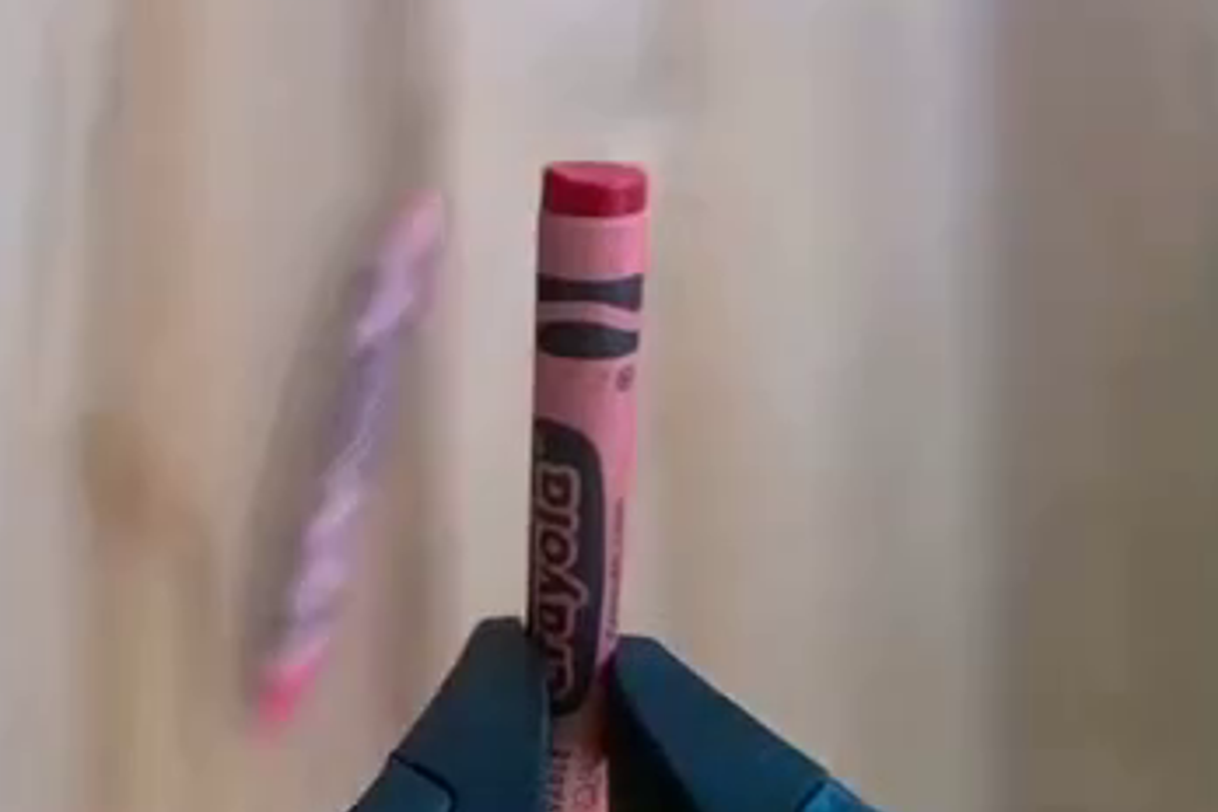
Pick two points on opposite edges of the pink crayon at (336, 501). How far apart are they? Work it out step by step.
Actual span ≈ 9.8 cm
Opposite edges: (273, 727), (422, 198)
Span in pixels = √((422 - 273)² + (727 - 198)²) = 550 px
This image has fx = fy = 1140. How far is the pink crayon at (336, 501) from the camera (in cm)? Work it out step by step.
Depth = focal length × actual span / span in pixels = 1140 × 9.8 / 550 = 20.3 cm
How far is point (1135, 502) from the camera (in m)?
0.179
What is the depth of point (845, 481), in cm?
18.7
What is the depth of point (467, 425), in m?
0.199
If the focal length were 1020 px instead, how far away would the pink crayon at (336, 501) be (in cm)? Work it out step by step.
Depth = focal length × actual span / span in pixels = 1020 × 9.8 / 550 = 18.2 cm
